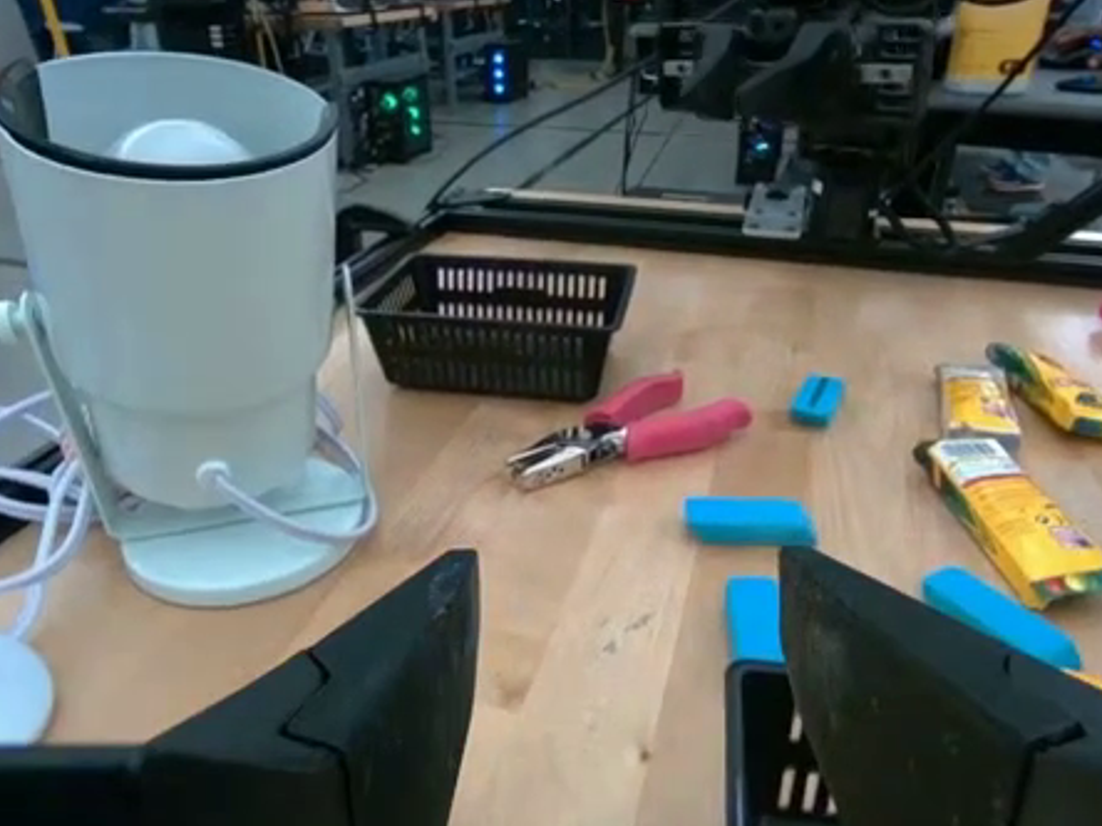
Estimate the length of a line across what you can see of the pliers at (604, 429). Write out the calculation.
Real size ≈ 12.1 cm
Endpoints: (528, 447), (734, 399)
Size in the image = √((734 - 528)² + (447 - 399)²) = 212 px
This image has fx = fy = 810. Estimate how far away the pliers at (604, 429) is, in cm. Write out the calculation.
Distance from the camera = focal length · real size / size in the image = 810 · 12.1 / 212 = 46.2 cm
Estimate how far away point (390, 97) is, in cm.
437.1
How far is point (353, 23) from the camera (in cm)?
431.4
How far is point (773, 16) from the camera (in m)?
0.509
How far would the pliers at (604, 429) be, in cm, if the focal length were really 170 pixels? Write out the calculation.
Distance from the camera = focal length · real size / size in the image = 170 · 12.1 / 212 = 9.7 cm
